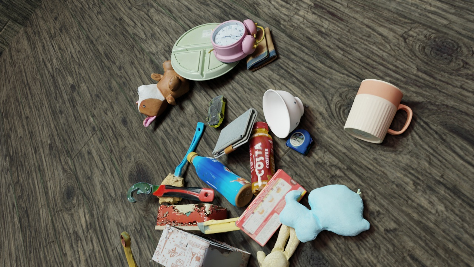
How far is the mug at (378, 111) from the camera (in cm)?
68.3
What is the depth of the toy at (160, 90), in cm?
106.6
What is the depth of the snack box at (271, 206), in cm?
72.7
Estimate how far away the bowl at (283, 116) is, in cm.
80.1
